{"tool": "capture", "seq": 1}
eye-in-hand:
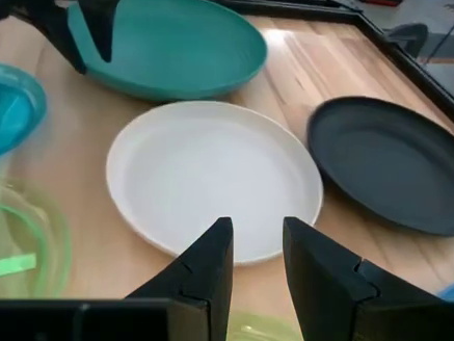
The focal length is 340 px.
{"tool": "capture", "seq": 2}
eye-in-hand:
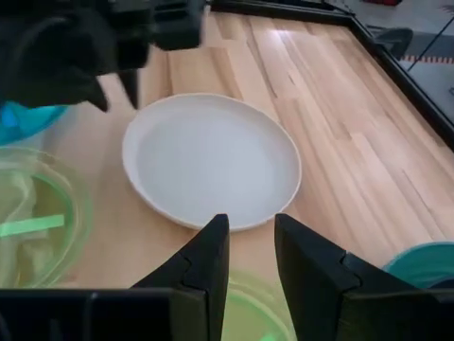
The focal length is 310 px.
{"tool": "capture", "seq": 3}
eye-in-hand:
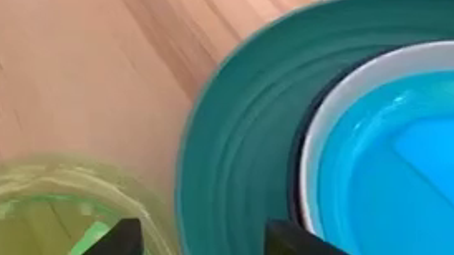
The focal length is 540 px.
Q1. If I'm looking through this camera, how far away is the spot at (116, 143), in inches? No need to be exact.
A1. Close to 12in.

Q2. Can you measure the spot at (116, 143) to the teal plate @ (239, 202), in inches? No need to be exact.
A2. 3in or so.

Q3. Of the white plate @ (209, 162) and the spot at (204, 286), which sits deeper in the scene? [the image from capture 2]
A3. The white plate @ (209, 162).

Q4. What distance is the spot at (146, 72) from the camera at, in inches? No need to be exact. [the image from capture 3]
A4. It's roughly 13in from the lens.

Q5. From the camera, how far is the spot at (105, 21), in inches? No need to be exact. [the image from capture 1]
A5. Looks like 12in.

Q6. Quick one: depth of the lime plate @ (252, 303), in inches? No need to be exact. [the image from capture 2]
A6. It's roughly 10in from the lens.

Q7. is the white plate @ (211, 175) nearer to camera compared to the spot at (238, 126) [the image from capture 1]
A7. yep

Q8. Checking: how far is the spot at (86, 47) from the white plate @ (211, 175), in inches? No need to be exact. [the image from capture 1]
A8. Estimated: 9in.

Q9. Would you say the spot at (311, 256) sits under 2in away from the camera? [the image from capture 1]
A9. nope

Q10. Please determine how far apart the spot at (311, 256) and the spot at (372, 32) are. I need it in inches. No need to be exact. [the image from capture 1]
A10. The distance is about 25in.

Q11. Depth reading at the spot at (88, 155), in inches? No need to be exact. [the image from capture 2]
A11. Approximately 12in.

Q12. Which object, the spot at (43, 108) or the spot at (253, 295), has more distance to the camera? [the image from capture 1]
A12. The spot at (43, 108) is the more distant one.

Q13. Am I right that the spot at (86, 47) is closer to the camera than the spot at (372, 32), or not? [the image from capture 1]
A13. yep

